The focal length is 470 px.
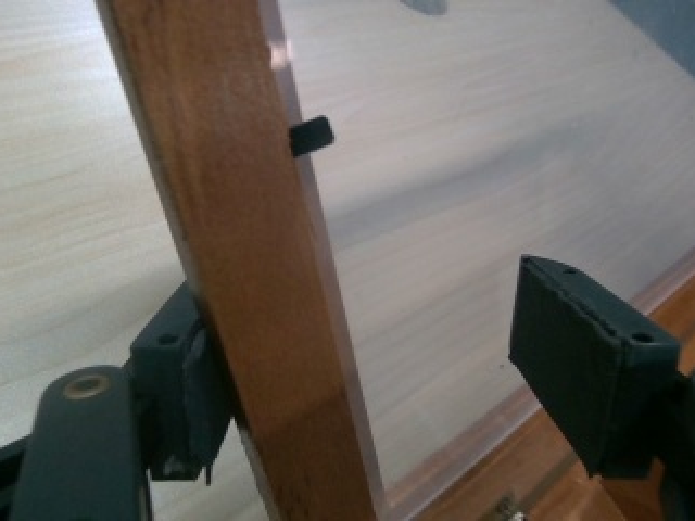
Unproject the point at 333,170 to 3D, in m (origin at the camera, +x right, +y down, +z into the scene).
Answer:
(-0.007, -0.043, 0.226)

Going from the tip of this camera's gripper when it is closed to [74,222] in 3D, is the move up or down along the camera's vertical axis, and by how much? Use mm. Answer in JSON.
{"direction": "up", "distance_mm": 21}

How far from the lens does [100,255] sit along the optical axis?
16.7 centimetres

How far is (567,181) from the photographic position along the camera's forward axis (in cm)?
28.9

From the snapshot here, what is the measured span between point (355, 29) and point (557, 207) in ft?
0.54

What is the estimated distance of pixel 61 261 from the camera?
161 millimetres

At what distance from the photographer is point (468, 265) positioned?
0.23 m

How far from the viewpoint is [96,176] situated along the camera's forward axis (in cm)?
18.2

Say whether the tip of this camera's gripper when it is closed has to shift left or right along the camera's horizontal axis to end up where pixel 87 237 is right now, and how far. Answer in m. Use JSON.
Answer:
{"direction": "left", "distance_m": 0.101}

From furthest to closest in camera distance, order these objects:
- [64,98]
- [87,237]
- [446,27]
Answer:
1. [446,27]
2. [64,98]
3. [87,237]

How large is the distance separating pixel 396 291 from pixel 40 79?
0.580 feet

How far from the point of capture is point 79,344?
0.491ft

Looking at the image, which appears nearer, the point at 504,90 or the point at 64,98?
the point at 64,98

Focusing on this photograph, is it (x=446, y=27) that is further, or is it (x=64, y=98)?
(x=446, y=27)

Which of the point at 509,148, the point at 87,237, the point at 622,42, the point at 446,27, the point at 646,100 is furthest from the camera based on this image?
the point at 622,42

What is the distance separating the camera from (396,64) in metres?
0.29

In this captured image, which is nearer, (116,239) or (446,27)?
(116,239)

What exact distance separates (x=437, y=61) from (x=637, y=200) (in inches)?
6.15

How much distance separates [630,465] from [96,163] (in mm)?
195

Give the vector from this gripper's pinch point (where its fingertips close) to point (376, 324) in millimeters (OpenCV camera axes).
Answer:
(5, 18, 78)

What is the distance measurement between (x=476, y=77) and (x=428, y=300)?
0.18 meters

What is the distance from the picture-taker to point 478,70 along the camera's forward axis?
0.32 metres

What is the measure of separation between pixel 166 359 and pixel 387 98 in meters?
0.23

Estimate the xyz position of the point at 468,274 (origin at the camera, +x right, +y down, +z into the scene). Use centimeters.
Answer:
(5.6, 0.7, 22.2)

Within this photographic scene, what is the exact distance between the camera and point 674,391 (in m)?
0.07

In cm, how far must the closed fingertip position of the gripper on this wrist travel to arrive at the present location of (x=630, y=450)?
5.9

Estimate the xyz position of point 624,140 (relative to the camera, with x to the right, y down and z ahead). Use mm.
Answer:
(197, -86, 339)
